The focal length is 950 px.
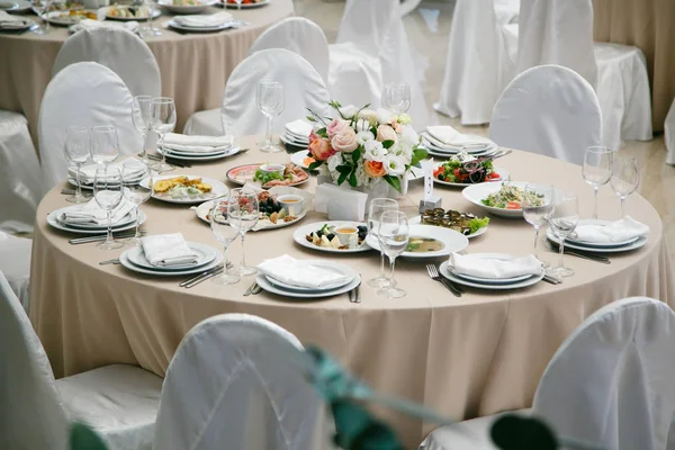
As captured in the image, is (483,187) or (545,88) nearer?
(483,187)

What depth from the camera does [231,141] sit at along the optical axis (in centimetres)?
330

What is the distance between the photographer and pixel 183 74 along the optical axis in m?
4.97

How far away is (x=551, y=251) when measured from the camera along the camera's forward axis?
97.7 inches

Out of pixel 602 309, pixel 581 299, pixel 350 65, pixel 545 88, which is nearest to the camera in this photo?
pixel 602 309

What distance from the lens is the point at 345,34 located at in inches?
231

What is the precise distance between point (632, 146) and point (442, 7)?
5230 millimetres

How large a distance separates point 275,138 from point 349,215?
950 mm

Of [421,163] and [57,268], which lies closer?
[57,268]

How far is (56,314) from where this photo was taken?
8.70 feet

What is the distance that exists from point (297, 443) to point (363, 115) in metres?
1.09

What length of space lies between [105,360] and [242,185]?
2.36 feet

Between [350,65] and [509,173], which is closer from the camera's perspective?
[509,173]

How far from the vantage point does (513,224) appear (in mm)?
2689

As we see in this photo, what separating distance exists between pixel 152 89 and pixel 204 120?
377 millimetres

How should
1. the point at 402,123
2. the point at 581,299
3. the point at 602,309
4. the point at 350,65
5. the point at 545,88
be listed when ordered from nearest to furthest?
the point at 602,309 < the point at 581,299 < the point at 402,123 < the point at 545,88 < the point at 350,65

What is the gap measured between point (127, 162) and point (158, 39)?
199cm

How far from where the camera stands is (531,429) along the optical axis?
0.52 metres

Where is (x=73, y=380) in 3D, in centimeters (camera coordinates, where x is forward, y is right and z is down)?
(248, -69, 41)

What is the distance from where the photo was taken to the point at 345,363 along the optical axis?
2.19 meters

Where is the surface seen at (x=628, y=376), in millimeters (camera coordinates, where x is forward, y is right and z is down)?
(1980, 605, 315)

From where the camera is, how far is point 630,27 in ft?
20.9

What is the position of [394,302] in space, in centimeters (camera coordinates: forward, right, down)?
(215, 13, 17)
